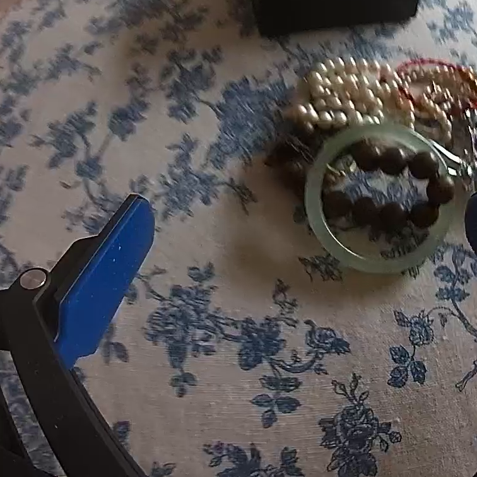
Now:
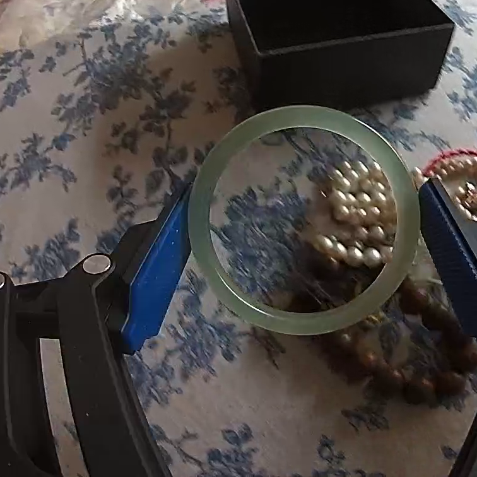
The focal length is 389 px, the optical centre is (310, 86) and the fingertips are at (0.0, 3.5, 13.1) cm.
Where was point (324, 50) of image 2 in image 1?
out of view
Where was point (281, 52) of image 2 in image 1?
out of view
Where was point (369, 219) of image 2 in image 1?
[340, 98]
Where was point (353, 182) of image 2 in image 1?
[331, 70]
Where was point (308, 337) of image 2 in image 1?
[279, 185]
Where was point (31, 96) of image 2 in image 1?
[67, 19]
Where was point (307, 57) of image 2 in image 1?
out of view
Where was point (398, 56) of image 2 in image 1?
out of view
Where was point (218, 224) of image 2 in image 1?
[214, 101]
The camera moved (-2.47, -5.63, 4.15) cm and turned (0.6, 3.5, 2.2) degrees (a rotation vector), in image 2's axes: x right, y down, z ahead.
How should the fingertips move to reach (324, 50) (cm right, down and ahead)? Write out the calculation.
In image 1: out of view, so can't triangulate
Depth ~ 20.9 cm
Right of the camera = (x - centre x) * depth / focal length = (324 - 310) * 20.9 / 389 = 0.8 cm
Down from the camera = (y - centre y) * depth / focal length = (50 - 86) * 20.9 / 389 = -1.9 cm
Offset = (right, down, depth) - fingertips = (0.8, -1.9, 20.9) - (0.0, 3.5, 13.1) = (0.8, -5.4, 7.8) cm
Between the fingers? no
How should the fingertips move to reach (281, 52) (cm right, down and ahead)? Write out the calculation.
In image 1: out of view, so can't triangulate
Depth ~ 20.0 cm
Right of the camera = (x - centre x) * depth / focal length = (281 - 310) * 20.0 / 389 = -1.5 cm
Down from the camera = (y - centre y) * depth / focal length = (52 - 86) * 20.0 / 389 = -1.7 cm
Offset = (right, down, depth) - fingertips = (-1.5, -1.7, 20.0) - (0.0, 3.5, 13.1) = (-1.5, -5.2, 6.9) cm
Between the fingers? no
